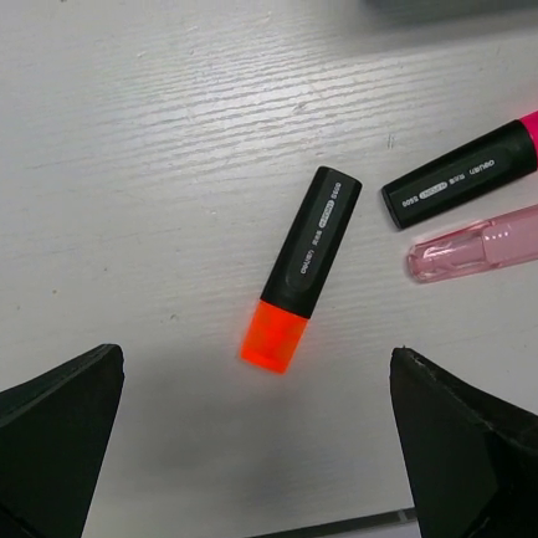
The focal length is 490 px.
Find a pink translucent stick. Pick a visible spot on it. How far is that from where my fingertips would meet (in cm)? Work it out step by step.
Where the fingertips would meet: at (253, 358), depth ≈ 14.9 cm
Pink translucent stick: at (492, 242), depth ≈ 24.5 cm
Ahead = object depth − fingertip depth = 24.5 − 14.9 = 9.6 cm
Right of the fingertips ≈ 11.7 cm
Down from the fingertips ≈ -4.7 cm
Distance = √(ahead² + right² + down²) = √(9.6² + 11.7² + (-4.7)²) = 15.8 cm
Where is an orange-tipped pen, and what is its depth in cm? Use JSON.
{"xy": [300, 266], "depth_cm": 24.0}
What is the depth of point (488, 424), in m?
0.086
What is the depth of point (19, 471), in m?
0.091
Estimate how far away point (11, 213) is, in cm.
24.5
